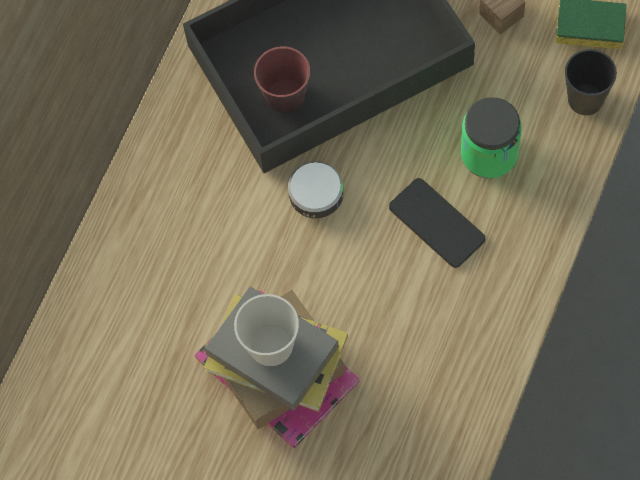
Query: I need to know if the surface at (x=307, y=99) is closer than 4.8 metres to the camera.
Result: yes
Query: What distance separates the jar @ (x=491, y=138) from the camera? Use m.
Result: 2.8
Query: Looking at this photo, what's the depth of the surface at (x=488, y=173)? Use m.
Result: 2.9
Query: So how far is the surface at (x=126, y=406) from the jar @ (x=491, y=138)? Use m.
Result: 0.7
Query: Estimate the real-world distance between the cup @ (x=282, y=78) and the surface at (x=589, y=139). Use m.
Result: 0.5
